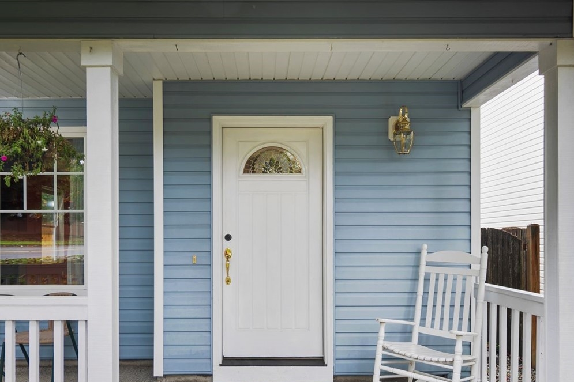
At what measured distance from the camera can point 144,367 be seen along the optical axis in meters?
3.60

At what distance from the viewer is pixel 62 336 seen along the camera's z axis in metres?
2.28

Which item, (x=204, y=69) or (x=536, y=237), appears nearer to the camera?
(x=204, y=69)

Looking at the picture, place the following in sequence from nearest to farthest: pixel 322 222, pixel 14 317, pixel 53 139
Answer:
pixel 14 317 → pixel 53 139 → pixel 322 222

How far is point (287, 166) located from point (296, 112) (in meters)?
0.42

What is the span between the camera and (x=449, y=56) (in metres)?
3.04

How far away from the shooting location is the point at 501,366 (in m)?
2.89

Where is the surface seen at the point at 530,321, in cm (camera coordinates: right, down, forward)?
(136, 74, 256)

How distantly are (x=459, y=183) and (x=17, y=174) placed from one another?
10.2 ft

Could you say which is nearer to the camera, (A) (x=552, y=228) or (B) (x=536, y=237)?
(A) (x=552, y=228)

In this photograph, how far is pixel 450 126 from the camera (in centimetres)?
358

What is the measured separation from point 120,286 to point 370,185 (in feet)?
7.24

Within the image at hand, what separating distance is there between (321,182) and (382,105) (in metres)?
0.75

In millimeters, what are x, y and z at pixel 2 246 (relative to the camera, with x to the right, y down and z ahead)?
(-2430, 483, 3754)

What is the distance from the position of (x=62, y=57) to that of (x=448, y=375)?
3.49 m

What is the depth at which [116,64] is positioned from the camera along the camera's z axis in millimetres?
2356

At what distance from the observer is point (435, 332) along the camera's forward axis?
312cm

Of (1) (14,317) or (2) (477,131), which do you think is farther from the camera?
(2) (477,131)

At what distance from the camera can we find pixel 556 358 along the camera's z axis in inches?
90.0

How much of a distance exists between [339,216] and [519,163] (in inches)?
170

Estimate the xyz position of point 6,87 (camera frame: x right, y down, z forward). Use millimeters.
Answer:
(-2193, -798, 3529)

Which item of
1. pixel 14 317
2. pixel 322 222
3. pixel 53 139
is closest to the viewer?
pixel 14 317

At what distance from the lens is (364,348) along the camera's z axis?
342 centimetres
